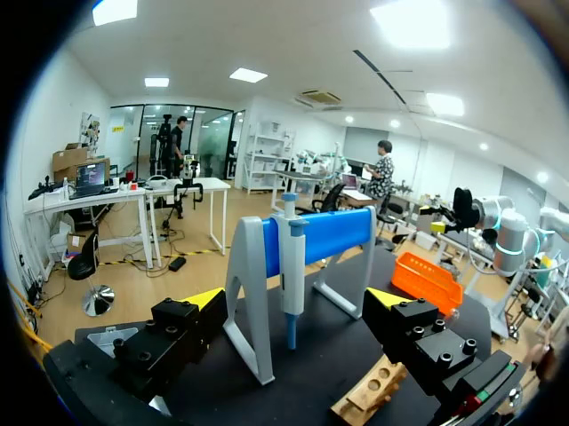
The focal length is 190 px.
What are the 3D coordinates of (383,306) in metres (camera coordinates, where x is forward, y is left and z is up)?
(0.076, -0.042, -0.040)

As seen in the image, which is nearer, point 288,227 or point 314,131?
point 288,227

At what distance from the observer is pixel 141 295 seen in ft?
3.50

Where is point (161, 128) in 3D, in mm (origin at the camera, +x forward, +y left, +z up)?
(1963, 1906, 1356)

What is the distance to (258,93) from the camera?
3838 mm

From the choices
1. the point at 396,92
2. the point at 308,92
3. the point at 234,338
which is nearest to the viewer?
the point at 234,338

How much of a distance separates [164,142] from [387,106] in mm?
4193

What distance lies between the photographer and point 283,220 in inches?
7.92

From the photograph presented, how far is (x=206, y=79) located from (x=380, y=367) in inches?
181.02

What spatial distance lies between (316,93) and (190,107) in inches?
137.91

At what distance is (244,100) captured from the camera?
4.34 metres

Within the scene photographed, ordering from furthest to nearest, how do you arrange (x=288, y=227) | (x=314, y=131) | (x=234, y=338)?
(x=314, y=131), (x=234, y=338), (x=288, y=227)

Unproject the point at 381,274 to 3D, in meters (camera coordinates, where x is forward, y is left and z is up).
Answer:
(0.633, -0.327, -0.196)

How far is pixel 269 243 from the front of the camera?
0.22 metres

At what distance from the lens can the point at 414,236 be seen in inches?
126.79

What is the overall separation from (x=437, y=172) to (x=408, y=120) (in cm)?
171.1

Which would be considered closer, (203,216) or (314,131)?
(203,216)

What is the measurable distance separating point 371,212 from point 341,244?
0.380ft

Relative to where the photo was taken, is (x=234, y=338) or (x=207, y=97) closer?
(x=234, y=338)

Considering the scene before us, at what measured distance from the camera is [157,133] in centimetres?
370.8

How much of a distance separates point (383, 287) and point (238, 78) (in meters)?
4.05

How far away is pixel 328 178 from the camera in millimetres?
2946

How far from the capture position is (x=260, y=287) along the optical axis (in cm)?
20.0
